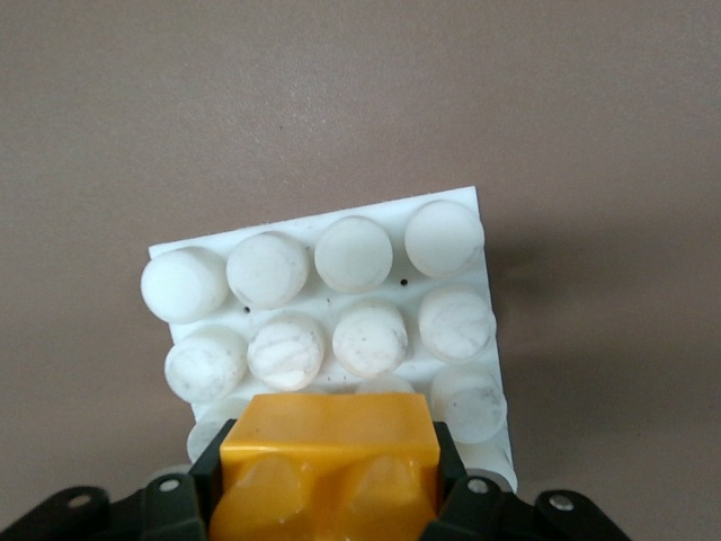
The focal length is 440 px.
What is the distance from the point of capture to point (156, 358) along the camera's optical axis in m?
0.182

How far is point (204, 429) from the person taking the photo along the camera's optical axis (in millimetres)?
159

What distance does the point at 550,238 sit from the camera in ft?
0.541

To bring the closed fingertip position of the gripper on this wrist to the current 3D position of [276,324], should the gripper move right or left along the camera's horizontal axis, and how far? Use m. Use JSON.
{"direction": "left", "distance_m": 0.020}

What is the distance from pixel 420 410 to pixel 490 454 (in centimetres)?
4.2

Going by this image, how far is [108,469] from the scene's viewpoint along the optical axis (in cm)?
19.1

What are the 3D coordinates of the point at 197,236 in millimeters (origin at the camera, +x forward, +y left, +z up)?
(171, 65, 15)

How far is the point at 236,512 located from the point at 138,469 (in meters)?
0.117

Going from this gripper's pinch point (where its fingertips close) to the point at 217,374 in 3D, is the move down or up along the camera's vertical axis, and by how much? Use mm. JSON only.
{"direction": "up", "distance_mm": 25}

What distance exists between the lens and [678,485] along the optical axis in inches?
7.30

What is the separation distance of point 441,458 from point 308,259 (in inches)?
3.20

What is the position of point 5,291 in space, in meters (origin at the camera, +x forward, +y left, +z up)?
(0.175, 0.145, -0.006)

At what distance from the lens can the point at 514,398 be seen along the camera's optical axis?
180mm

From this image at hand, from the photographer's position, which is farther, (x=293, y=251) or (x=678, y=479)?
(x=678, y=479)

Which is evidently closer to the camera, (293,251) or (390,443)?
(390,443)

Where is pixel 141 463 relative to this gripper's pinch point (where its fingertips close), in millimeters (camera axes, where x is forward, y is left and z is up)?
(25, 87, -20)

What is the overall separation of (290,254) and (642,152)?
0.436 feet

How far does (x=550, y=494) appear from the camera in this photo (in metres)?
0.108

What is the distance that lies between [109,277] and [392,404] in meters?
0.124

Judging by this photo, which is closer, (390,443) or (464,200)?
(390,443)

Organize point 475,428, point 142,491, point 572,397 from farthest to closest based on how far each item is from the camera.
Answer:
point 572,397
point 475,428
point 142,491

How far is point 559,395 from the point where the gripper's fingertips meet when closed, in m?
0.093

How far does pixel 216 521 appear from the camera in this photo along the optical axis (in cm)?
10.2

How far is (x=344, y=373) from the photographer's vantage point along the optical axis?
15.9 cm

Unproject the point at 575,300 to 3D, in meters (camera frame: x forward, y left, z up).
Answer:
(0.170, -0.082, -0.010)

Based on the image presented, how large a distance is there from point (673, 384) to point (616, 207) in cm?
7.8

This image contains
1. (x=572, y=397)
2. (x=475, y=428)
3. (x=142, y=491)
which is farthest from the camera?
(x=572, y=397)
